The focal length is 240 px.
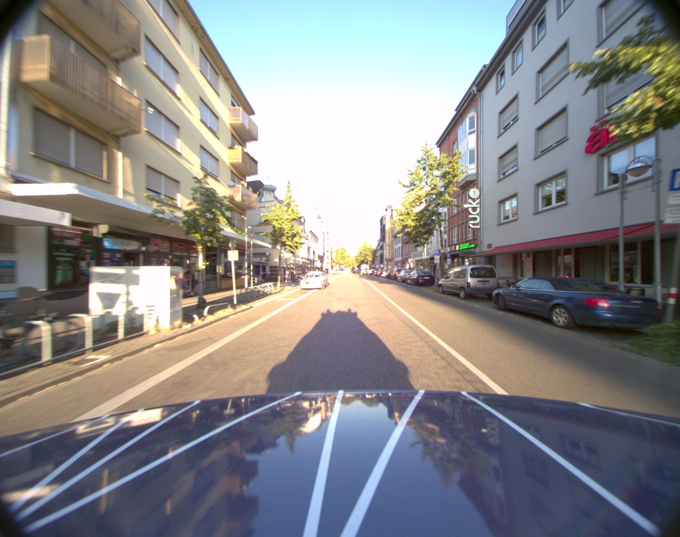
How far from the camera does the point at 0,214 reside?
18.0 ft

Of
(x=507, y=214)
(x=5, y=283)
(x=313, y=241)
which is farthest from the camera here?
(x=313, y=241)

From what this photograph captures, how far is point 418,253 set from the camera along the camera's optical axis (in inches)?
1285

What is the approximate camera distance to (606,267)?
973cm

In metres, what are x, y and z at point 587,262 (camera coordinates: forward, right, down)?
(10.36, 10.66, -0.36)

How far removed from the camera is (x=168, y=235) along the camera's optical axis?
12.6 m

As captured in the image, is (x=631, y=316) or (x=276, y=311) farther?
(x=276, y=311)

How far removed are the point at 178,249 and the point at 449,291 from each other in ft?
50.7

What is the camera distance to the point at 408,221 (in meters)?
17.8

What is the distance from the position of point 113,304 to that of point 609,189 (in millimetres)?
17689

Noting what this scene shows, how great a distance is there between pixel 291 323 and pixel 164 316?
3284 mm

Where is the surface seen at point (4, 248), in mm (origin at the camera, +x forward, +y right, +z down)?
(6618, -9345, -615)

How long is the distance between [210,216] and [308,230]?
44187 millimetres

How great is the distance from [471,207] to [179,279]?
1977 cm

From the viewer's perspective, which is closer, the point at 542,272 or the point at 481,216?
the point at 542,272

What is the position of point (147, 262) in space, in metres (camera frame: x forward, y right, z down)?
(11.24, -9.14, -0.39)

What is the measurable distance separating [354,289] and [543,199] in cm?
1260

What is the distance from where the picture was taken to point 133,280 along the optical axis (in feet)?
19.6

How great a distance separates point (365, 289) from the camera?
18759mm

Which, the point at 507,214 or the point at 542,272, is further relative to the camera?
the point at 507,214

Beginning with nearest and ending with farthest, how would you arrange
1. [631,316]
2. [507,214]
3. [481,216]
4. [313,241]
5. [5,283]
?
[631,316] < [5,283] < [507,214] < [481,216] < [313,241]

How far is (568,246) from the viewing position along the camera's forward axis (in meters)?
9.48

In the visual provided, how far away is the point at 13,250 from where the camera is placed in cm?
683
